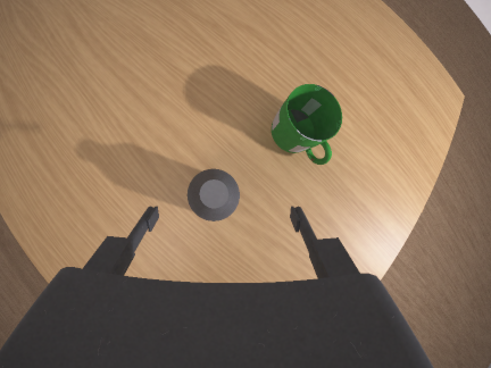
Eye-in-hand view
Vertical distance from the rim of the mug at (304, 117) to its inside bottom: 4 in
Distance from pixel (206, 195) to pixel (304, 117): 10 in
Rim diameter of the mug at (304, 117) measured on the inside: 3 in
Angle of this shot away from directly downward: 9 degrees
